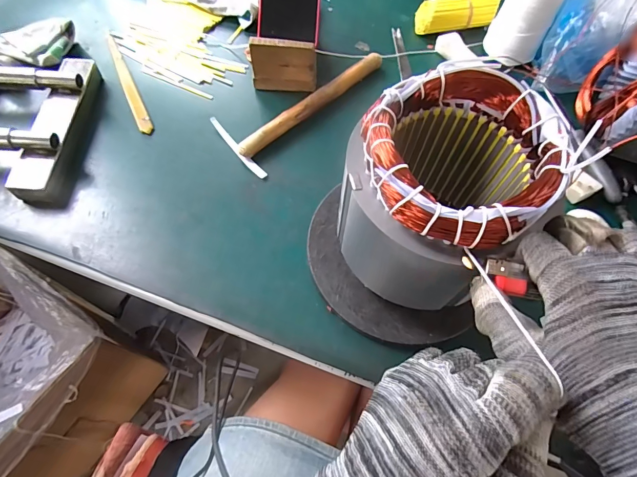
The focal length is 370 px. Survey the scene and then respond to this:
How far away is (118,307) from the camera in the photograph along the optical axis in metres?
1.04

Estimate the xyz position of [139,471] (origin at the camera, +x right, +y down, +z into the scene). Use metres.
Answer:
(-0.236, 0.307, 0.487)

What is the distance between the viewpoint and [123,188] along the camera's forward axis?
42.6 cm

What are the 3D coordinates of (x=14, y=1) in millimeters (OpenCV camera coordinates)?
(-485, -379, 590)

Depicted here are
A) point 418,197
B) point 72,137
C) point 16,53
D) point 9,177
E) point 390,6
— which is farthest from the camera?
point 390,6

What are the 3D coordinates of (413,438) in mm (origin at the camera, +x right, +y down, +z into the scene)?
(41, 86, 158)

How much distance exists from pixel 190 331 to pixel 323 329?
764 millimetres

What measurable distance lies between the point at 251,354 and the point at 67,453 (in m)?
0.44

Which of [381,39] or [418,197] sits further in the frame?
[381,39]

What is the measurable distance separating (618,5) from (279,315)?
1.837ft

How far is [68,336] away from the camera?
62.3cm

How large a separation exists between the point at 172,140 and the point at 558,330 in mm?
439

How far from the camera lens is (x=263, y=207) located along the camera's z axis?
41.5 cm

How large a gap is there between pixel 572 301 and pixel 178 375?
100.8cm

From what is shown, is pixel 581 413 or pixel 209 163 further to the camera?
pixel 209 163

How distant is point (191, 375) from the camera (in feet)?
3.26

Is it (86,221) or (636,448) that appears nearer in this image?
(636,448)

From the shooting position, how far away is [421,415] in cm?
16.1

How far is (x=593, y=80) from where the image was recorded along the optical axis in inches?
18.16

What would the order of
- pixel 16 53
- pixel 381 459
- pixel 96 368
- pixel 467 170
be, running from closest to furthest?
pixel 381 459 < pixel 467 170 < pixel 16 53 < pixel 96 368

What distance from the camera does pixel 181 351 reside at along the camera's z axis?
102.5 cm

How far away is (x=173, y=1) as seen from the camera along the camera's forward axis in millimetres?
574

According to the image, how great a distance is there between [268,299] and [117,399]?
0.68 meters
